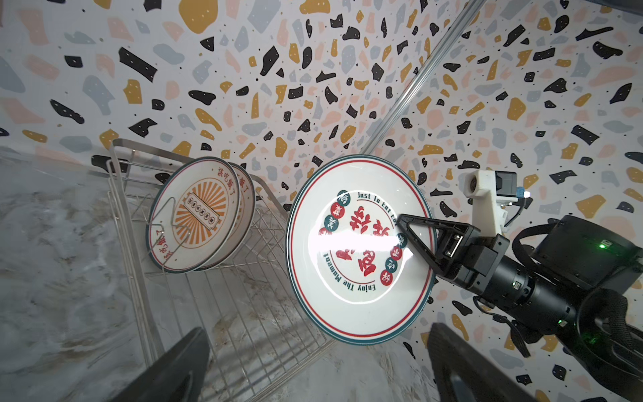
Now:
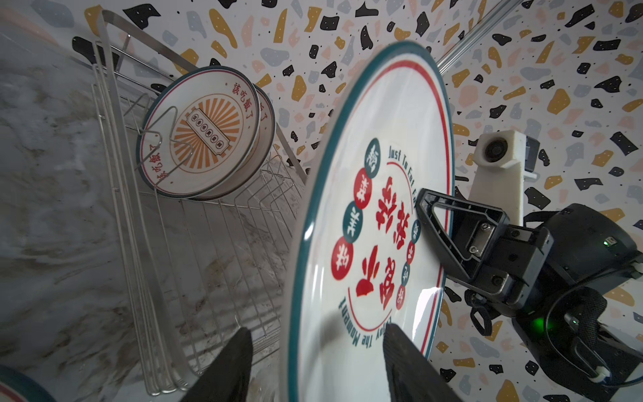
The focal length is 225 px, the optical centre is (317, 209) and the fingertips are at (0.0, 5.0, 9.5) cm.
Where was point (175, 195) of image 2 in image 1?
[179, 270]
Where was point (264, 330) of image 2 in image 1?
[269, 379]
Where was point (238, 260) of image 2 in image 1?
[241, 316]
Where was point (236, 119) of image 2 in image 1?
[223, 197]
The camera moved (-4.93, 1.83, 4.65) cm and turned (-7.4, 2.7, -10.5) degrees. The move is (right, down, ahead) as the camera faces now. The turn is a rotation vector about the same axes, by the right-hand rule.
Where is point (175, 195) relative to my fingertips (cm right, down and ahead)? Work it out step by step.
In image 1: (179, 270)
Lens distortion: small, but non-square pixels can throw off triangulation
Estimated depth ≈ 25.7 cm
Right of the camera = (x - centre x) × depth / focal length = (175 - 317) × 25.7 / 225 = -16.2 cm
Down from the camera = (y - centre y) × depth / focal length = (195 - 209) × 25.7 / 225 = -1.6 cm
Offset = (right, down, depth) - fingertips = (-16.2, -1.6, 25.7) - (0.0, 5.0, 9.5) = (-16.2, -6.6, 16.2) cm
Would the fingertips close on that exact spot? no
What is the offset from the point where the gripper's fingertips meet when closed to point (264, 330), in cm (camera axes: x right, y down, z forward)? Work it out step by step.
In image 1: (269, 379)
Lens distortion: small, but non-square pixels can throw off triangulation
Estimated depth ≈ 29.9 cm
Right of the camera ≈ -7.1 cm
Down from the camera ≈ 15.0 cm
Offset = (right, down, depth) - fingertips = (-7.1, 15.0, 29.9) - (0.0, 5.0, 9.5) = (-7.1, 10.0, 20.4) cm
Would the fingertips close on that exact spot? no
